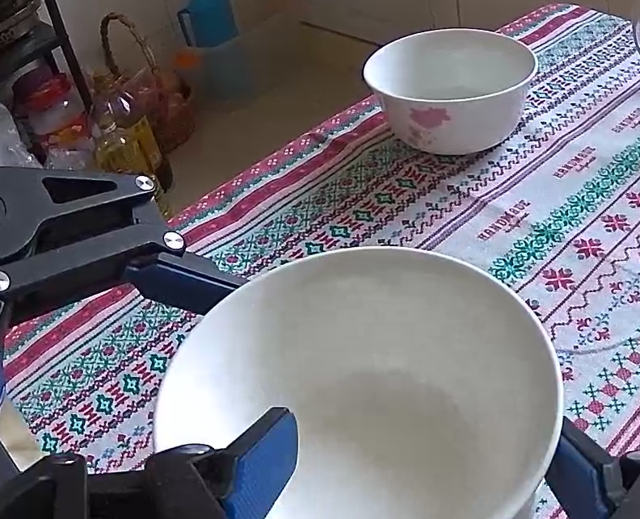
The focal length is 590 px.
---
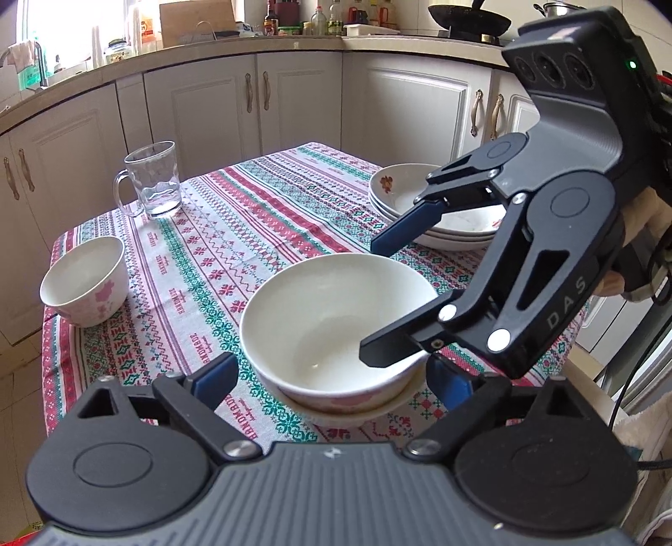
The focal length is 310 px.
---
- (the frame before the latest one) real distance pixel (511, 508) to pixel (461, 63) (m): 0.347
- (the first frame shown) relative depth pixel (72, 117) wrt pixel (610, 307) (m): 1.105
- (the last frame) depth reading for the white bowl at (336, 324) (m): 0.209
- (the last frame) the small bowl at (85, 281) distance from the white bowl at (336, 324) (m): 0.286
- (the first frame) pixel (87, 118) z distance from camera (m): 1.353
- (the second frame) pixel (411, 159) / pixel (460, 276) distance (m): 0.841
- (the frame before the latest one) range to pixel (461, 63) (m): 0.400
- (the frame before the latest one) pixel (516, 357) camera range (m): 0.153
